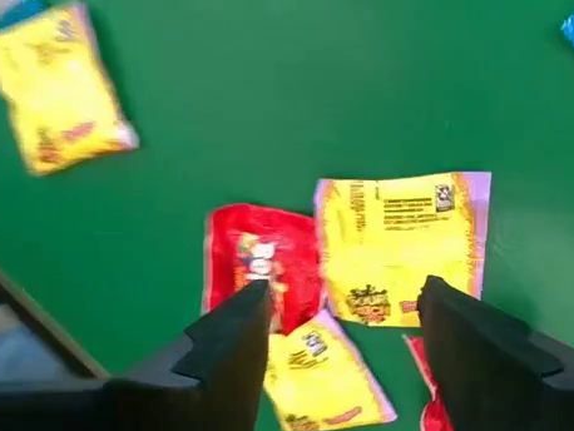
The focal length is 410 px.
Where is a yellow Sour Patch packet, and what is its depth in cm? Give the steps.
Pixel: (401, 226)
Edges: (321, 255), (484, 247)
Apparent span = sqrt((484 - 321)^2 + (255 - 247)^2) = 163 px
Actual span ≈ 8.0 cm
Depth = focal length * actual span / apparent span = 410 * 8.0 / 163 = 20.1 cm
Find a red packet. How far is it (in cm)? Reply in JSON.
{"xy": [435, 424], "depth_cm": 23.0}
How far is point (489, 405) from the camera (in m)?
0.071
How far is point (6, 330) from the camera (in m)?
0.304
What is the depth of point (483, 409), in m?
0.073
